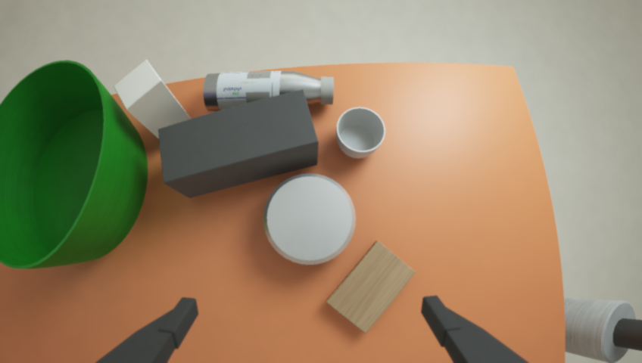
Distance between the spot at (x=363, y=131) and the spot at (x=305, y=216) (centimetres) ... 12.0 centimeters
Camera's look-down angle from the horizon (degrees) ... 76°
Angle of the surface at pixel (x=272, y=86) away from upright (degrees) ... 71°
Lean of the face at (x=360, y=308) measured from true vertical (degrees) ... 90°
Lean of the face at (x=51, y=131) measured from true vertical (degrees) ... 9°
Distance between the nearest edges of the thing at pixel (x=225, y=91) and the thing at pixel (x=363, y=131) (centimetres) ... 2.0 centimeters
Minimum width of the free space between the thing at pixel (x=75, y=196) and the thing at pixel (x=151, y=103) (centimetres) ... 1.0 centimeters
